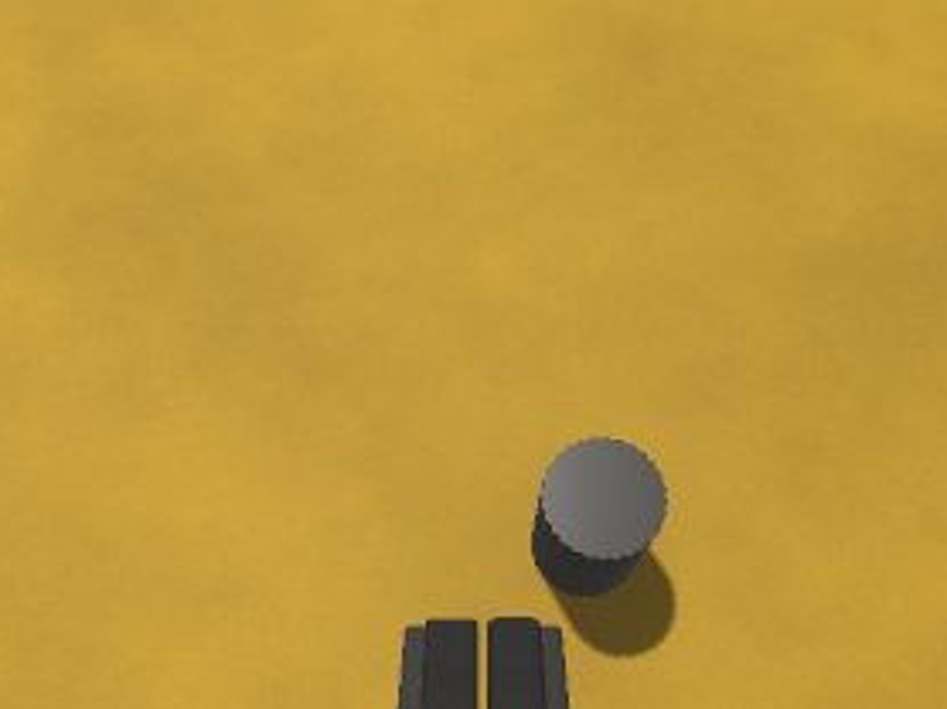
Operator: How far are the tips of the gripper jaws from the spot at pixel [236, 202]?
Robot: 4.7 inches
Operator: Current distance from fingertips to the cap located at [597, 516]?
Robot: 1.3 inches
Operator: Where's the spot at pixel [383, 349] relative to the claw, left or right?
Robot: Left
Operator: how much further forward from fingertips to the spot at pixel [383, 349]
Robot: 3.1 inches
